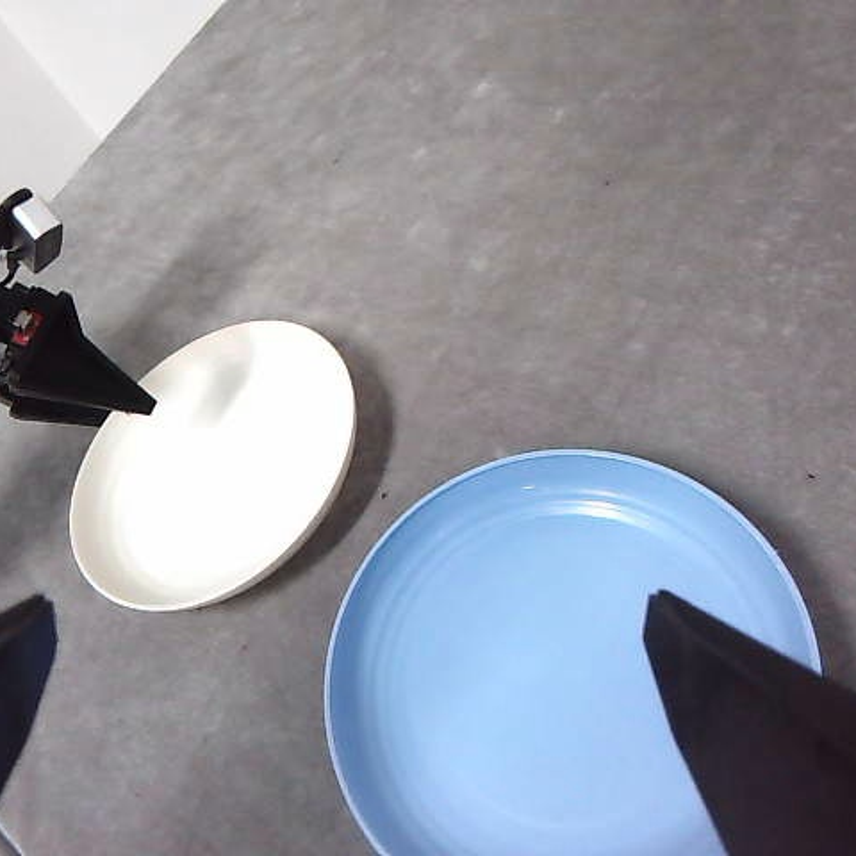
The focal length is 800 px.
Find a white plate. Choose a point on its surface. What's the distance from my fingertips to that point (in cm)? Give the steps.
Where the fingertips would meet: at (355, 618), depth ≈ 12.3 cm
White plate: at (202, 491), depth ≈ 49.6 cm
Forward = object depth − fingertip depth = 49.6 − 12.3 = 37.3 cm
Right of the fingertips ≈ -9.2 cm
Down from the fingertips ≈ 1.1 cm
Straight-line distance = √(forward² + right² + down²) = √(37.3² + (-9.2)² + 1.1²) = 38.4 cm
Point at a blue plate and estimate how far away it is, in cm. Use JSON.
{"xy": [500, 726], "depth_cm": 34.1}
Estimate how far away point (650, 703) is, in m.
0.32
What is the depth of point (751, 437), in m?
0.37
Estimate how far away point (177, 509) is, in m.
0.50
